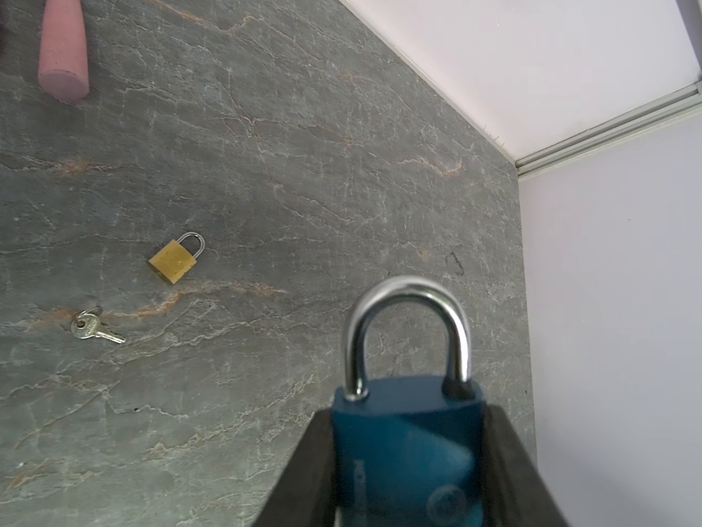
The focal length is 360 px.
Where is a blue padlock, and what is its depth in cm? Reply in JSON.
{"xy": [410, 421], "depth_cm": 7.9}
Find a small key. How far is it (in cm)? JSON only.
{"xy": [87, 323], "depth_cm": 24.6}
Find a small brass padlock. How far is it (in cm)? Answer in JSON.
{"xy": [172, 262], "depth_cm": 28.2}
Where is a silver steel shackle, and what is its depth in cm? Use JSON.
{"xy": [402, 288], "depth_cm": 8.8}
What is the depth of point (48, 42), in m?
0.24
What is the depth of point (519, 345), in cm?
65.1
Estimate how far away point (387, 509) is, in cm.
6.3
